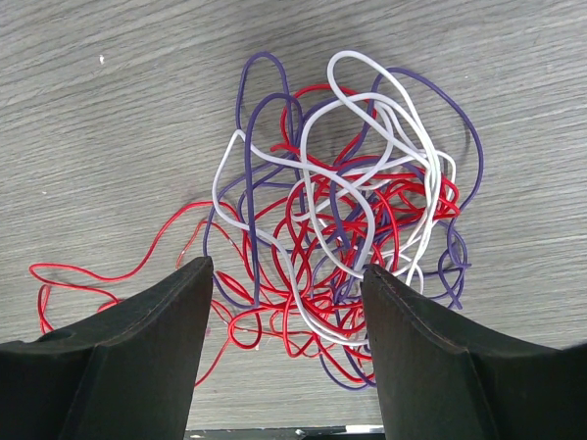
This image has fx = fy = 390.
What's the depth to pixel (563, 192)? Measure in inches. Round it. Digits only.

7

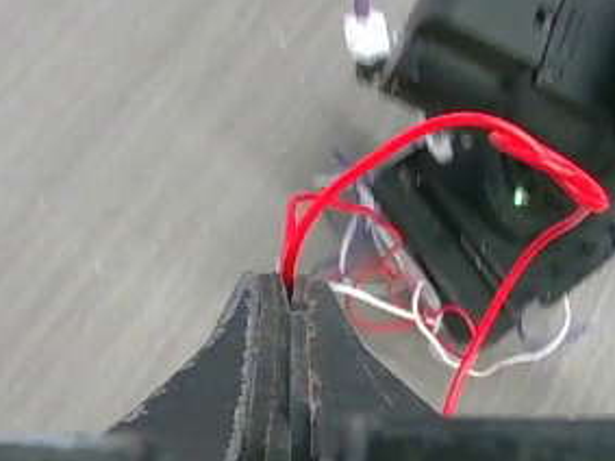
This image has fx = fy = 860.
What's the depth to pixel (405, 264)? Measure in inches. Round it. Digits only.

20

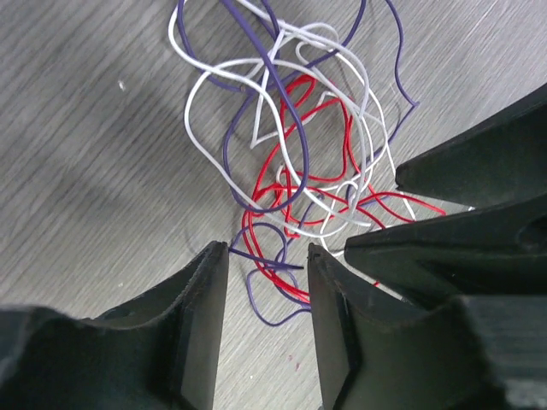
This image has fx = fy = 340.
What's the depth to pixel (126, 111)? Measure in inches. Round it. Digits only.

5

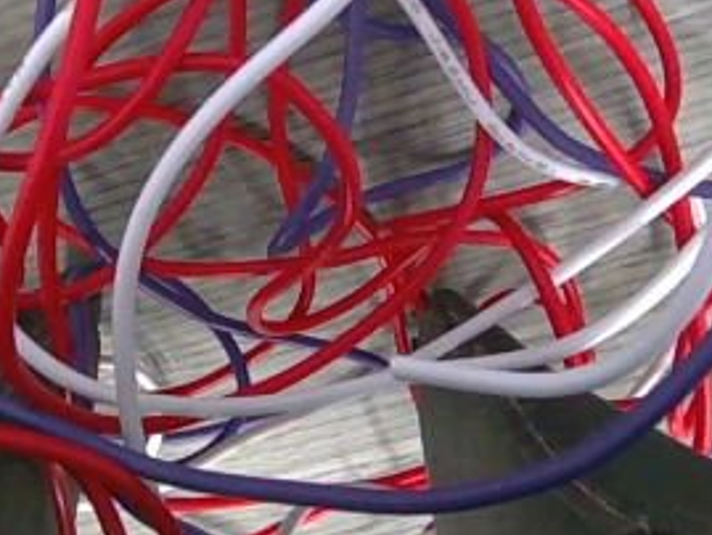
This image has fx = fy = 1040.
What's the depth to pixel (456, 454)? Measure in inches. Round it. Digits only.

5

